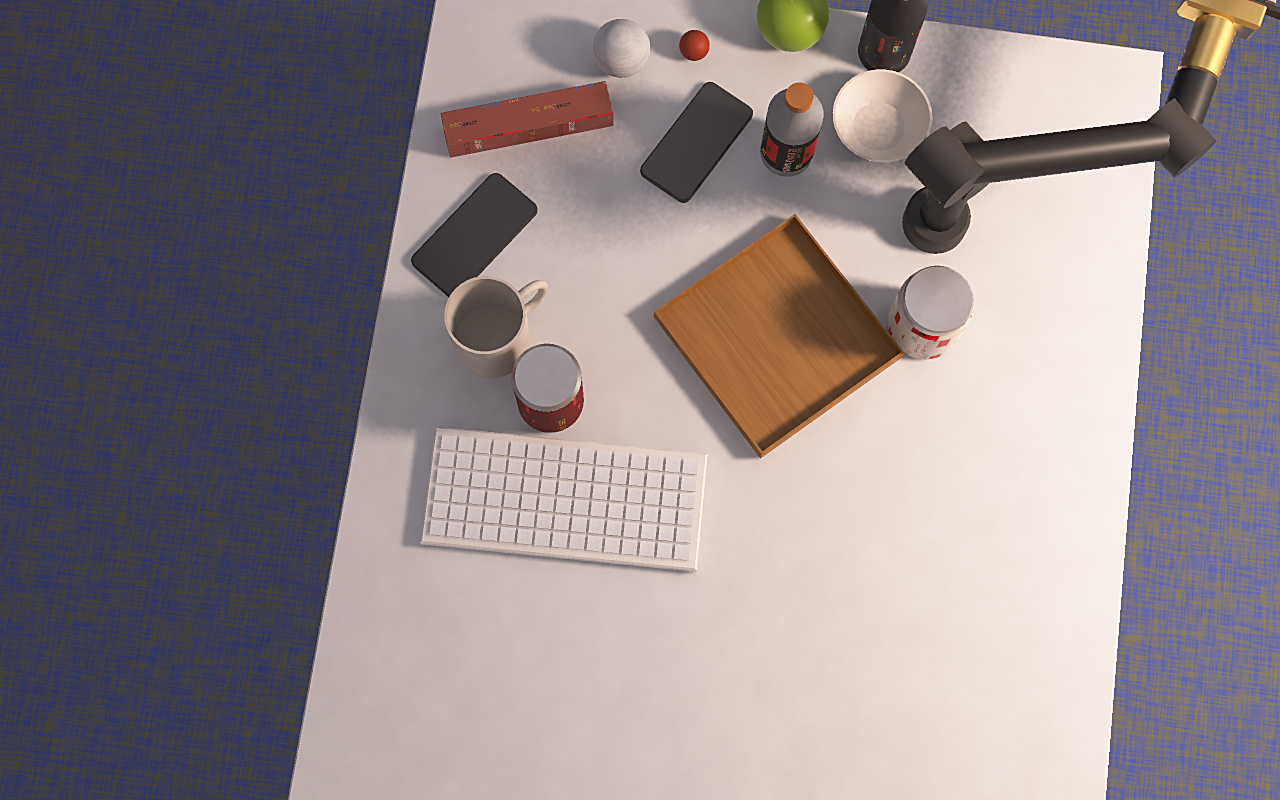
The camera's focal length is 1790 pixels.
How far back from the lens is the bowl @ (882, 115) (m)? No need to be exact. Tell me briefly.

2.1 meters from the camera.

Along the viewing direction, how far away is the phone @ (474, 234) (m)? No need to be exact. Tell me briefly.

2.0 meters, roughly.

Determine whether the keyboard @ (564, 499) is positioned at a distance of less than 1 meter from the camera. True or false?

False.

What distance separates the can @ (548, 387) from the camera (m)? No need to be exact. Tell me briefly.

The depth is 1.9 meters.

